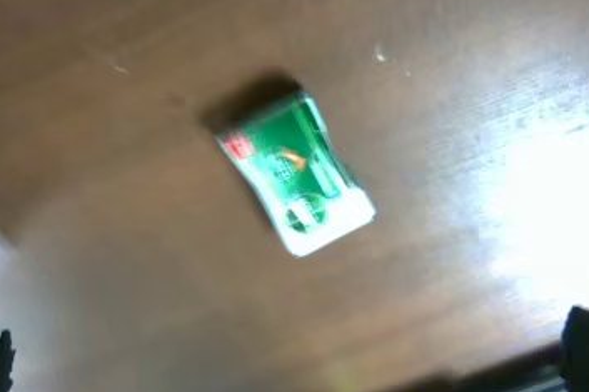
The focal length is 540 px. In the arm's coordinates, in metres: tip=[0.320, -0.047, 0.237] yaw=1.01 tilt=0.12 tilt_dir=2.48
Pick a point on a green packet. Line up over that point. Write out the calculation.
Green packet: pixel (277, 145)
Spot straight below the gripper: (258, 88)
Offset right in the image ~ 0.011 m
Offset up in the image ~ -0.027 m
Image right, in the arm's axes = (cos(yaw), sin(yaw)) = (cos(1.01), sin(1.01)) = (0.532, 0.847)
Image up, in the arm's axes = (-sin(yaw), cos(yaw)) = (-0.847, 0.532)
Move = offset right * image right + offset up * image up = 0.011 * (0.532, 0.847) + (-0.027) * (-0.847, 0.532) = (0.029, -0.005) m
Target = tip + move = (0.320, -0.047) + (0.029, -0.005) = (0.349, -0.052) m
Length of the move = sqrt(0.029**2 + (-0.005)**2) = 0.029 m
Lined up before the move (within 0.02 m)? 0.029 >= 0.02, so no
